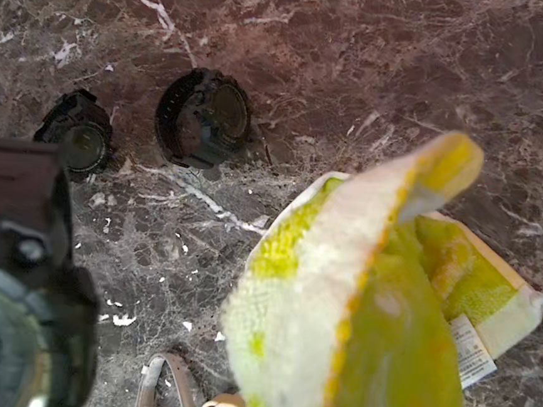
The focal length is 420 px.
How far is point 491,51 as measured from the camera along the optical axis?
0.941ft

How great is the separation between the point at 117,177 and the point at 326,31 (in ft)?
0.70

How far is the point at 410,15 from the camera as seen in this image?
1.027ft

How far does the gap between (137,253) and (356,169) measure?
188mm

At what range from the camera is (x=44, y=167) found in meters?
0.10

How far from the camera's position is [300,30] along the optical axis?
0.34 metres

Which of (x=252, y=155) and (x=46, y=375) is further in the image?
(x=252, y=155)

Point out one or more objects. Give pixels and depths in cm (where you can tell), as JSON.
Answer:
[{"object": "yellow terry cloth", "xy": [354, 312]}, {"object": "larger spare watch", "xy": [204, 118], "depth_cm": 30.3}, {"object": "smaller spare watch", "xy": [75, 134], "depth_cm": 35.5}]

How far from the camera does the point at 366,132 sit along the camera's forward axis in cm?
30.7

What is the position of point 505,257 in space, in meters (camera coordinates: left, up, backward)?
(-0.148, -0.031, -0.259)

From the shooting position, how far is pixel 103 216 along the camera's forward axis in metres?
0.38

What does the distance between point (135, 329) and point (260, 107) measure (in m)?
0.19

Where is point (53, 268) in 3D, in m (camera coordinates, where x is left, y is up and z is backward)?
(0.041, -0.011, -0.085)

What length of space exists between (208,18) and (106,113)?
122mm

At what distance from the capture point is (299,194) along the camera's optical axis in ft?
1.02

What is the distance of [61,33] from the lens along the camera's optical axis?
0.44 meters

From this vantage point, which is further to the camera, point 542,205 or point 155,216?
point 155,216

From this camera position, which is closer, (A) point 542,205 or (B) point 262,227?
(A) point 542,205
